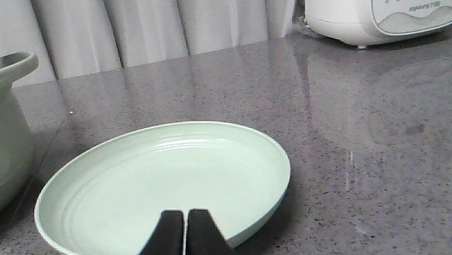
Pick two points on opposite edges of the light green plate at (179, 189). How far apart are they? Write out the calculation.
Physical size ≈ 19.0 cm
Edge pixels: (35, 223), (289, 164)
Apparent size = √((289 − 35)² + (223 − 164)²) = 261 px
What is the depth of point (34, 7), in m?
0.74
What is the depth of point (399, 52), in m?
0.59
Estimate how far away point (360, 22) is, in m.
0.59
